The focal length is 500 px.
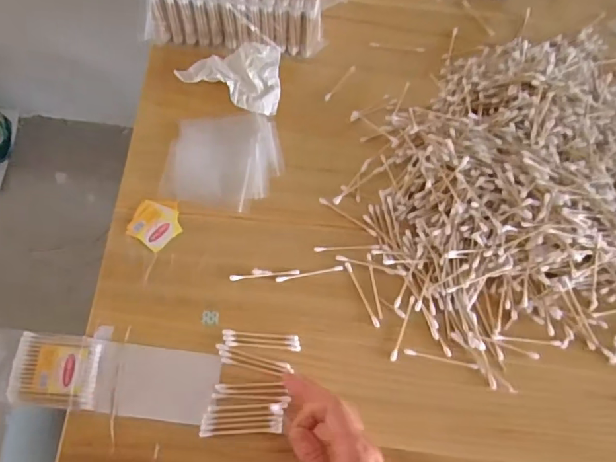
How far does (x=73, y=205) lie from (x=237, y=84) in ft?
2.67

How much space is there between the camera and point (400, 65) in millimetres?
726

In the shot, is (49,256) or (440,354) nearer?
(440,354)

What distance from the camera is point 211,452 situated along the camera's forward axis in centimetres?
44.6

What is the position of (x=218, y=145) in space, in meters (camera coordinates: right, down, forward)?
(-0.110, -0.104, 0.597)

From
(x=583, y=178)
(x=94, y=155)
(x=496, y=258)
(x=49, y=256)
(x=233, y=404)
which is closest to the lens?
(x=233, y=404)

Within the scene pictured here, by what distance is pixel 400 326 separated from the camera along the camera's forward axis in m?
0.55

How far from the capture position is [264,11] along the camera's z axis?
24.87 inches

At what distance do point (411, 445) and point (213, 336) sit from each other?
0.707 ft

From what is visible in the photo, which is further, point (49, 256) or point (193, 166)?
point (49, 256)

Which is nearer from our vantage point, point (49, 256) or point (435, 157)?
point (435, 157)

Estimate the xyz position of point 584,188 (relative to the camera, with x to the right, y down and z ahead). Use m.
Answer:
(0.308, -0.048, 0.641)

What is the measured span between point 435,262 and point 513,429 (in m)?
0.18

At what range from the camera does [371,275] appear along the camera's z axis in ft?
1.87

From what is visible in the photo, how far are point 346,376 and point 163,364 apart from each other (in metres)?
0.18

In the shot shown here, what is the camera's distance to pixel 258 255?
0.54 m

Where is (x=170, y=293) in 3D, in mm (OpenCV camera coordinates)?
(-144, 66, 506)

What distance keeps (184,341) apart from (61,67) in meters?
1.24

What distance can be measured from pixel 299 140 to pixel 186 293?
0.25 metres

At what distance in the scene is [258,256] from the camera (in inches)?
21.41

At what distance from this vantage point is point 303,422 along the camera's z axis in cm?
41.8

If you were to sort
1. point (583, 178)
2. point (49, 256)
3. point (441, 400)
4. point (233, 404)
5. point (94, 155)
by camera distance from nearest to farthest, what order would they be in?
point (233, 404) → point (441, 400) → point (583, 178) → point (49, 256) → point (94, 155)

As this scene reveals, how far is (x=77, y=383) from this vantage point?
0.44 m
